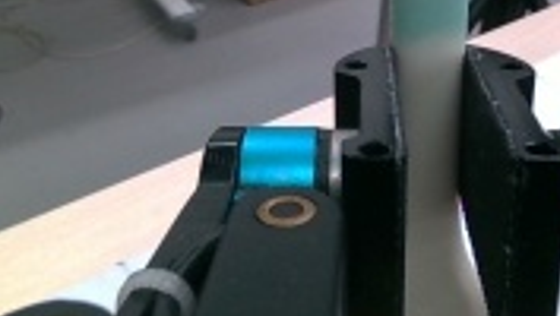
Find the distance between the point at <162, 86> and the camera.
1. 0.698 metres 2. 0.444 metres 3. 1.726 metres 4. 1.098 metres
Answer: 3. 1.726 metres
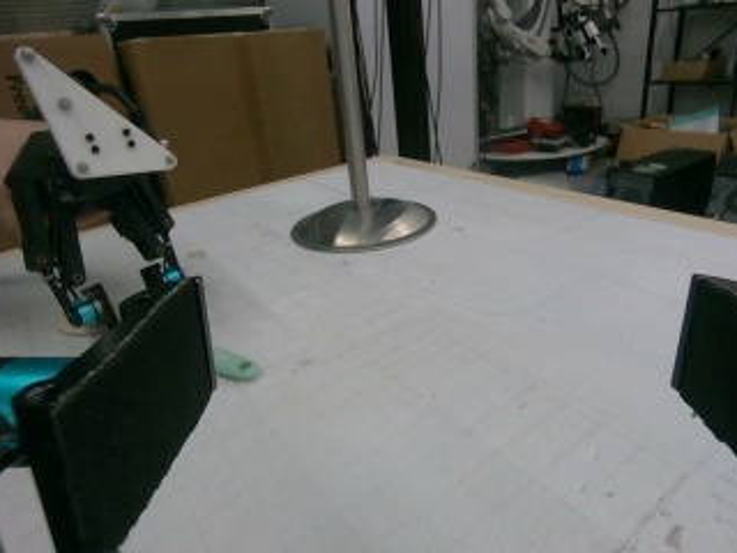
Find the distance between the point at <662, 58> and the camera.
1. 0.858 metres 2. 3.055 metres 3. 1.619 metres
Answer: 2. 3.055 metres
